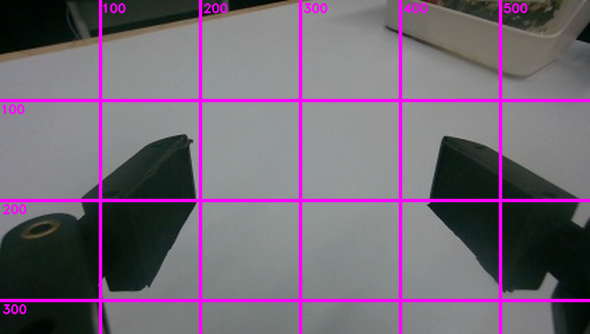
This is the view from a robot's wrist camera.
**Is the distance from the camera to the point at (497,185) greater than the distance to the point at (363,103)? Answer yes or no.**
no

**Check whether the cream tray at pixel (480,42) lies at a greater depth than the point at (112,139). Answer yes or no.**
yes

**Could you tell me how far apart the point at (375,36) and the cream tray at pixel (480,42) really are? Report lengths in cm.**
13.5 centimeters

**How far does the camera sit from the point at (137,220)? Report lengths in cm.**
6.8 centimeters

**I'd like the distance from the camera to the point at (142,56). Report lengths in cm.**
34.3 centimeters

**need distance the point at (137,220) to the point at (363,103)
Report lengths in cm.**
26.0 centimeters

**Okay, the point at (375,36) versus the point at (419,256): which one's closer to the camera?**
the point at (419,256)

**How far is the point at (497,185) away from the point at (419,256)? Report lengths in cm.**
11.4 centimeters

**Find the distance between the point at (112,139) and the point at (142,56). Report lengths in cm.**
15.5 centimeters

